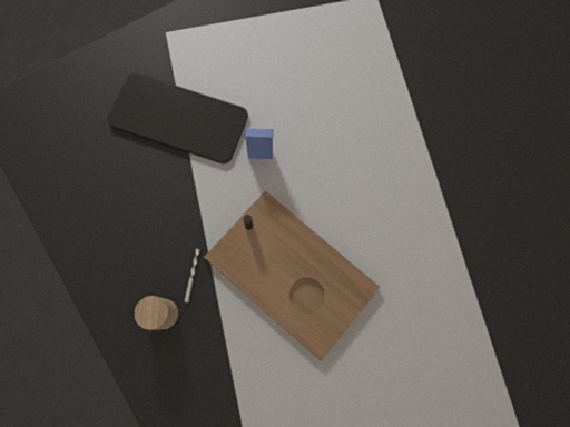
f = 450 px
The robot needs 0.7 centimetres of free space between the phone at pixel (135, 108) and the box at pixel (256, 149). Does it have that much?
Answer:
Yes.
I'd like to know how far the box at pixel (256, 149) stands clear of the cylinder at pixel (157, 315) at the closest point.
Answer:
18.4 centimetres.
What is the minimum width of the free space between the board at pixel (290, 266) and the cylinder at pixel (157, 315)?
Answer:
5.7 centimetres.
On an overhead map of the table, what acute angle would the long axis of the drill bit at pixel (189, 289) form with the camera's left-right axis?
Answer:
80 deg.
